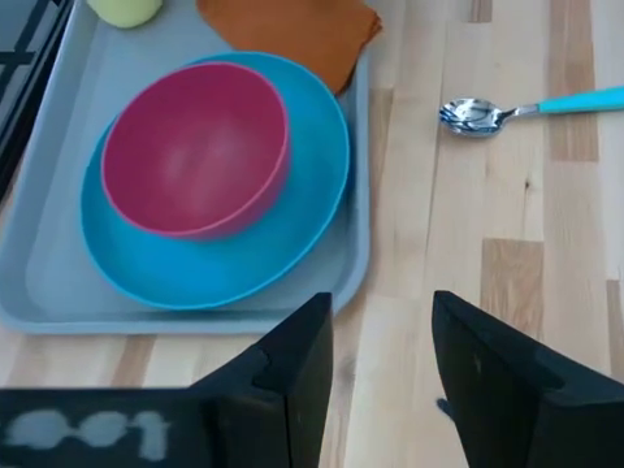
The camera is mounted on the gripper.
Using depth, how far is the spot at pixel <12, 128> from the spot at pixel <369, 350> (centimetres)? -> Approx. 45.0 cm.
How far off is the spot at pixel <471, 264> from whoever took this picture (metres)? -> Approx. 0.323 m.
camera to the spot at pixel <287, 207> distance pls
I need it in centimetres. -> Approx. 37.1 cm.
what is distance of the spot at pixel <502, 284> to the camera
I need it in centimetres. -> Approx. 31.1 cm.
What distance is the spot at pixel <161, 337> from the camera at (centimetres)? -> Approx. 36.7 cm.
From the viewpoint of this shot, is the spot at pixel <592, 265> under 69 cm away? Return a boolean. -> True
